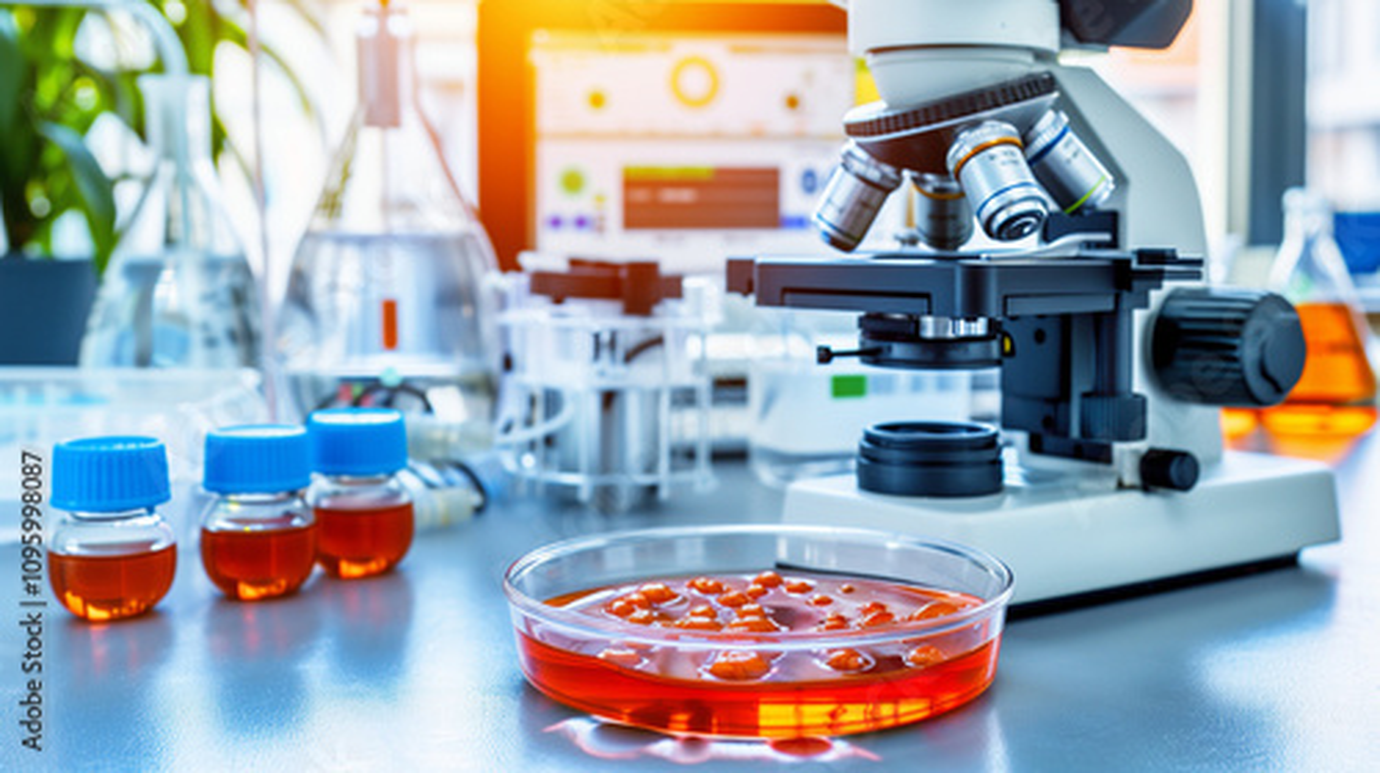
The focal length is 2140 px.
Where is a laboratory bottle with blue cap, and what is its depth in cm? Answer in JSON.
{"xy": [111, 528], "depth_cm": 52.5}
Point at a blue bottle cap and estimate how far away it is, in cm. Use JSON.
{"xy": [109, 473], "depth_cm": 50.9}
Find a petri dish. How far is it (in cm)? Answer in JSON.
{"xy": [765, 647], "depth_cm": 43.5}
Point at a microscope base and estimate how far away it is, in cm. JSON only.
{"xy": [1105, 525], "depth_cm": 54.8}
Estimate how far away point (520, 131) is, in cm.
78.1
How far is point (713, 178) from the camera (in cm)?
79.7
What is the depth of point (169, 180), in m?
0.71
